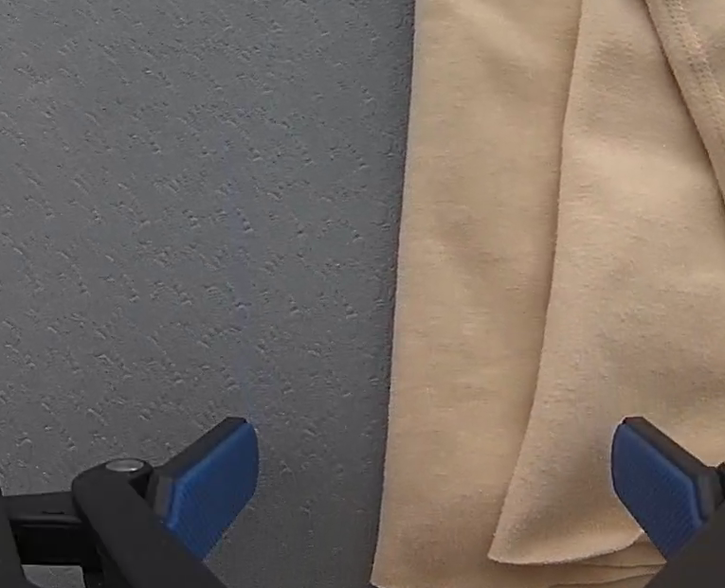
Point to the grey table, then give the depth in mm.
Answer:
[58,49], 172 mm

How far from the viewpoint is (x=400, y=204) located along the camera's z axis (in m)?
0.173

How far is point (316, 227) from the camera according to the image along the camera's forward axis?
0.171 metres

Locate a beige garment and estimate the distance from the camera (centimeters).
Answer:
(532, 106), 17.0 centimeters

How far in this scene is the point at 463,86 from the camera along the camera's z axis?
0.167 metres

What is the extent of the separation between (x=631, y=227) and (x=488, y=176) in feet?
0.121

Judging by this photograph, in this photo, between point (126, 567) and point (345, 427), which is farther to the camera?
point (345, 427)

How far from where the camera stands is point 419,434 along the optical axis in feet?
0.530

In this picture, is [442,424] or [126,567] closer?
[126,567]

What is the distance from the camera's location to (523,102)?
6.68 inches

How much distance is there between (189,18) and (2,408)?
0.369ft

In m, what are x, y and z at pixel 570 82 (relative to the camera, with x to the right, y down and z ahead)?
(0.053, -0.055, 0.171)

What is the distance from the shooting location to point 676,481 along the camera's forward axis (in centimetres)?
9.9

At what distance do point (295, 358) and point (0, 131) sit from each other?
101 millimetres

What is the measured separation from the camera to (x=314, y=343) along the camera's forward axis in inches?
6.63

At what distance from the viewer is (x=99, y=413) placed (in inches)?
6.46

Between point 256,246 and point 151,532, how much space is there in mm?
98

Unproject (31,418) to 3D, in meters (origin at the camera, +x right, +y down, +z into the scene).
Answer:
(-0.084, 0.032, 0.163)
